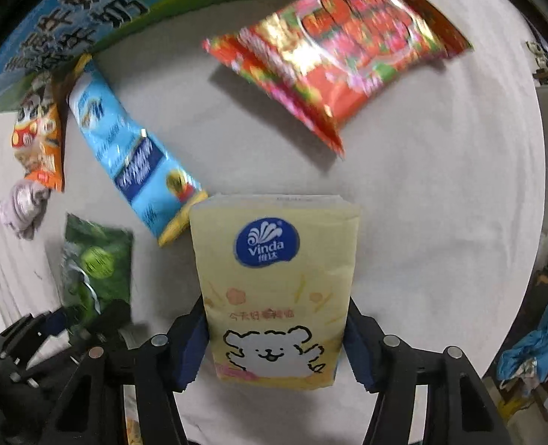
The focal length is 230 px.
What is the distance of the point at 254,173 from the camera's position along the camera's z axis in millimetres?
105

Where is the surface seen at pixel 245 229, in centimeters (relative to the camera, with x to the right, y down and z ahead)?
(-0.9, 0.2, 7.6)

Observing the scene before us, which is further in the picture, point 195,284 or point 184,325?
point 195,284

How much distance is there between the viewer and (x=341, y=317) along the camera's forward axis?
0.082m

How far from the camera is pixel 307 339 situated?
85 mm

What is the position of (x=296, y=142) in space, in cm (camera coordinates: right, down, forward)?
(1.0, -3.7, 10.1)

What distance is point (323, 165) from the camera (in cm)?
10.1

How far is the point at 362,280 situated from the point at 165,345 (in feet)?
0.304

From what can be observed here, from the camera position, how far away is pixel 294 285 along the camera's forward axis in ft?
0.261

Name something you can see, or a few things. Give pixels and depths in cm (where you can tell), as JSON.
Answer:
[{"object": "red snack bag", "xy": [344, 53]}, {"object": "round white-covered table", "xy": [445, 206], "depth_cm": 9.5}, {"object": "yellow Vinda tissue pack", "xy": [276, 281], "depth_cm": 7.9}]

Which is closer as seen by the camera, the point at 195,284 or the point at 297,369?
the point at 297,369

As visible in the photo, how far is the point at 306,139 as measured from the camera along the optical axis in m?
0.101

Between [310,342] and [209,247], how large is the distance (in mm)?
56

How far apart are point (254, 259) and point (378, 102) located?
92mm

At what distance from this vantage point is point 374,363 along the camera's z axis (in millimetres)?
61

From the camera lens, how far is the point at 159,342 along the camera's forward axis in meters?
0.067

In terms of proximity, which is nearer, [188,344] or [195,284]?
[188,344]

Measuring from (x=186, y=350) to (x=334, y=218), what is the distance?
68mm
